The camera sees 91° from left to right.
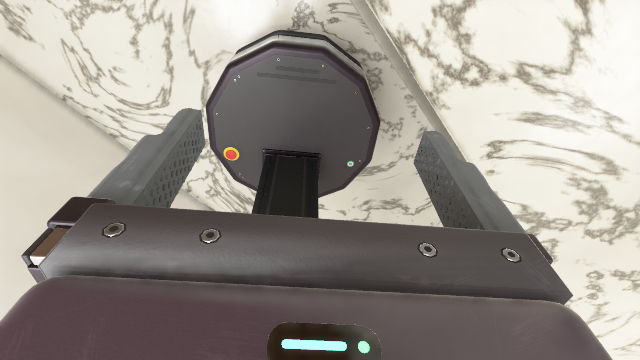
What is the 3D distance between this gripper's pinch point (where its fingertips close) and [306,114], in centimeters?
75.4

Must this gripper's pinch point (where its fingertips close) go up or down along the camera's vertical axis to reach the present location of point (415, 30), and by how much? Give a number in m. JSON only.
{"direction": "up", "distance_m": 0.117}

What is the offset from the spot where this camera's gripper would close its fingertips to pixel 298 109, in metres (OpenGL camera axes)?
(-0.058, 0.178, -0.725)

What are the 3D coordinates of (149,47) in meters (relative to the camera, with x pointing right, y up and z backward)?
(-0.561, 0.436, -1.031)

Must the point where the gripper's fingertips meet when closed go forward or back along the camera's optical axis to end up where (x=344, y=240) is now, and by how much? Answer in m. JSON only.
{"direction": "back", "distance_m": 0.089}

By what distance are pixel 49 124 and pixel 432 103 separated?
1249mm

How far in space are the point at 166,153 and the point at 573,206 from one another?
1.653 ft

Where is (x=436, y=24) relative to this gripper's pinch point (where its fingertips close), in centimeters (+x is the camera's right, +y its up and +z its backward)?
(11.1, 12.1, -12.7)

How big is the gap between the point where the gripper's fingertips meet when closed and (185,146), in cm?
6.2

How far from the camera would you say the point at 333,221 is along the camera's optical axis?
0.258ft

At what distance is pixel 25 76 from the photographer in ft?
3.502

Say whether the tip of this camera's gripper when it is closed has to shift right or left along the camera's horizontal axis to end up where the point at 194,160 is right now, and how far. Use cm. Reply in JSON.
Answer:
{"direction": "left", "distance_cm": 5.6}

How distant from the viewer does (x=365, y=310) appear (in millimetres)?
59

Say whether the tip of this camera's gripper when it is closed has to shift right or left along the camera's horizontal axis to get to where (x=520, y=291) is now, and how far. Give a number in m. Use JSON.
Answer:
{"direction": "right", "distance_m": 0.046}

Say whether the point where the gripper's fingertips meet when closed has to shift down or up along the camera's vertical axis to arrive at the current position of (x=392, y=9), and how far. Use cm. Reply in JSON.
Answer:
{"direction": "up", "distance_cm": 13.1}

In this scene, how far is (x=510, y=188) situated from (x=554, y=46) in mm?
173

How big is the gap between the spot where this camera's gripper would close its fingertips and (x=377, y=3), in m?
0.187

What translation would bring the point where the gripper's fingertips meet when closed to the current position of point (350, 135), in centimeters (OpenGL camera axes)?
(9.5, 11.1, -77.6)

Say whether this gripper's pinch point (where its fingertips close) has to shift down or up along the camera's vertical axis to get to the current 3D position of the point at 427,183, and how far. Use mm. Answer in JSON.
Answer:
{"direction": "down", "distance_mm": 24}

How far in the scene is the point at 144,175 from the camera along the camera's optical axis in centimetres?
10.6
